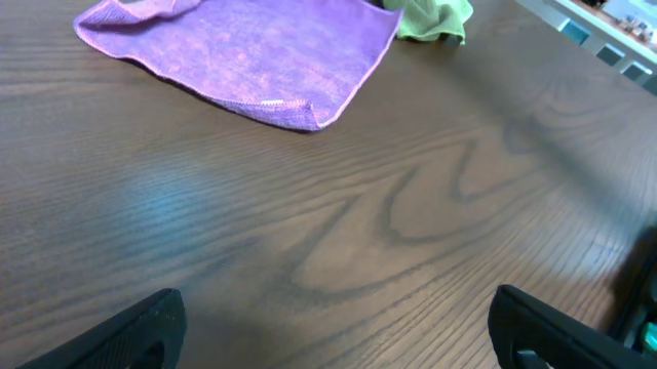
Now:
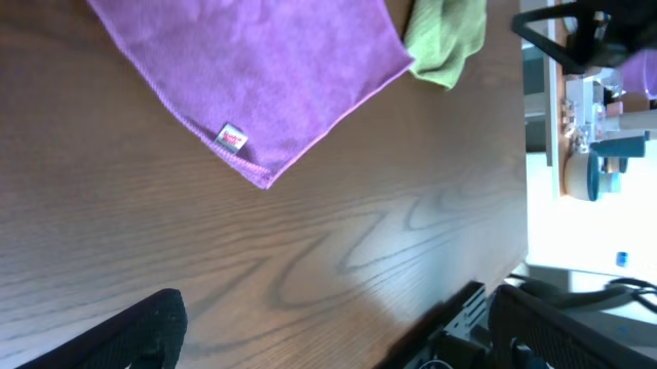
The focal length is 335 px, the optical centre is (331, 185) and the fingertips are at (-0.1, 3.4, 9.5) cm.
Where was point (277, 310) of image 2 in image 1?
[402, 246]
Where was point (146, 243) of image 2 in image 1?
[222, 196]
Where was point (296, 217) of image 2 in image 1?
[369, 157]
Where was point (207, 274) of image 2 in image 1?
[296, 216]
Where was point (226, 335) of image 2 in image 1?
[350, 278]
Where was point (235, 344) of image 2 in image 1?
[367, 288]
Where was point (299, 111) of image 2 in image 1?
[322, 82]
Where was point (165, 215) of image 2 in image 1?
[232, 172]
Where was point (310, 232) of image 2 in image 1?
[394, 168]
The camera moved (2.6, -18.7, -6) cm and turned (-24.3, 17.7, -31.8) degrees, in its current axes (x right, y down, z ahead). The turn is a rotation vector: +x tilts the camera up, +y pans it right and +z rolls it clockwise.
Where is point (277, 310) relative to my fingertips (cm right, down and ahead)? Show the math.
Same point in image 1: (402, 246)
Lens distortion: small
Corrected for the turn = (402, 246) rotated by (24.3, -17.7, 31.8) degrees = (298, 108)
Parallax in y = 108 − 310 = -202 px
Pixels from centre = 108 − 185 = -77 px
Depth = (focal length × move down − pixels from centre × move ahead) ÷ parallax = (335 × (-18.7) − (-77) × (-6)) ÷ (-202) = (-6264.5 − 462) ÷ (-202) = -6726.5 ÷ (-202) = 33.3 cm
Right of the camera = (x − centre x) × depth ÷ focal length = (277 − 331) × 33.3 ÷ 335 = -5.4 cm
Down from the camera = (y − centre y) × depth ÷ focal length = (310 − 185) × 33.3 ÷ 335 = 12.4 cm
From the fingertips = (right, down, depth) − fingertips = (-5.4, 12.4, 33.3) − (-0.1, 3.4, 9.5) = (-5.3, 9.0, 23.8) cm
Between the fingers? no
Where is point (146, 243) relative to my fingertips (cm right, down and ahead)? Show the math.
Same point in image 1: (222, 196)
Lens distortion: small
Corrected for the turn = (222, 196) rotated by (24.3, -17.7, 31.8) degrees = (131, -75)
Parallax in y = -75 − 243 = -318 px
Pixels from centre = -75 − 185 = -260 px
Depth = (focal length × move down − pixels from centre × move ahead) ÷ parallax = (335 × (-18.7) − (-260) × (-6)) ÷ (-318) = (-6264.5 − 1560) ÷ (-318) = -7824.5 ÷ (-318) = 24.6 cm
Right of the camera = (x − centre x) × depth ÷ focal length = (146 − 331) × 24.6 ÷ 335 = -13.6 cm
Down from the camera = (y − centre y) × depth ÷ focal length = (243 − 185) × 24.6 ÷ 335 = 4.3 cm
From the fingertips = (right, down, depth) − fingertips = (-13.6, 4.3, 24.6) − (-0.1, 3.4, 9.5) = (-13.5, 0.9, 15.1) cm
Between the fingers? no
